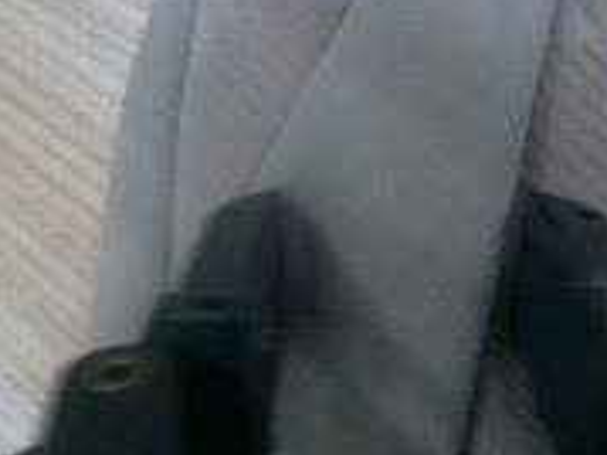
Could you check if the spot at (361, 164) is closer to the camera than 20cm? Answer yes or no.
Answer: Yes
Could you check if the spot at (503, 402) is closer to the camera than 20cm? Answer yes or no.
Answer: Yes
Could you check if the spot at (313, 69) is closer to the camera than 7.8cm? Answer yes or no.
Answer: No
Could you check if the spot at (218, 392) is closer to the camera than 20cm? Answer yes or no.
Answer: Yes
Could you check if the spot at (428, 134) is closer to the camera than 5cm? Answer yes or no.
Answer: No
